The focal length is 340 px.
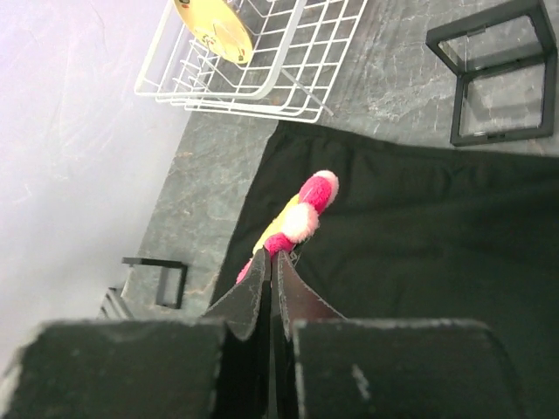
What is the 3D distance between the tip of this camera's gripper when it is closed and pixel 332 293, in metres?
0.207

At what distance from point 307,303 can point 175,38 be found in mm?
738

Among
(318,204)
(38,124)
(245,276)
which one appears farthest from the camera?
(38,124)

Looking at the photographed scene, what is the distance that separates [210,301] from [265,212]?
152mm

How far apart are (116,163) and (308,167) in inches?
18.19

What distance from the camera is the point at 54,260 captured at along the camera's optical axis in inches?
26.25

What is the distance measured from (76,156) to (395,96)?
1.908 ft

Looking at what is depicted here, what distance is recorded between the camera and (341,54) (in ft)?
1.381

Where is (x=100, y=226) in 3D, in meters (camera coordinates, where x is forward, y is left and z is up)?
(0.702, 0.369, -0.034)

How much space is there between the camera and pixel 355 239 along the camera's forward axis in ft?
1.100

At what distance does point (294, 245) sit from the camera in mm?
143

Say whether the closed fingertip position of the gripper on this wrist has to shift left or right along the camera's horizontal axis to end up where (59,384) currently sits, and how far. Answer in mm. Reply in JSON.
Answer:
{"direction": "left", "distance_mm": 18}

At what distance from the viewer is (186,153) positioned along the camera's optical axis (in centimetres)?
65.8

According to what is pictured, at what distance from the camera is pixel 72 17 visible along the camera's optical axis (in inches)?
22.88

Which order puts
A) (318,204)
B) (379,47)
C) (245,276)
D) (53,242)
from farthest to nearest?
1. (53,242)
2. (379,47)
3. (318,204)
4. (245,276)

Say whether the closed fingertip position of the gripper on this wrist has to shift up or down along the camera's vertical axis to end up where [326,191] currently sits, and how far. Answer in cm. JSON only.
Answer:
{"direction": "up", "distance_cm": 2.9}

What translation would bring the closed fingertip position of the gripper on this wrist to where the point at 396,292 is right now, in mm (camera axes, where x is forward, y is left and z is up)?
(145, -104, -51)

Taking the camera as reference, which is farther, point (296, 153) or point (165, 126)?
point (165, 126)

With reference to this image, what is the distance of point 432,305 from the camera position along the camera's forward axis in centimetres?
27.0

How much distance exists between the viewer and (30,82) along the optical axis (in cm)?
57.0

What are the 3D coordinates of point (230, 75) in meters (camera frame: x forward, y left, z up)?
(0.598, 0.084, 0.237)

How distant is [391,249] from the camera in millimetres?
306

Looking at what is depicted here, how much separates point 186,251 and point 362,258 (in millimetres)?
332

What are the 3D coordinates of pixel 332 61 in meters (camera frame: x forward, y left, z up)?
(0.428, -0.069, 0.188)

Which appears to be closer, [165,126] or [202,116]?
[202,116]

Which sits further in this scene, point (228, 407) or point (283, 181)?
point (283, 181)

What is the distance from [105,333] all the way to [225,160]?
1.741ft
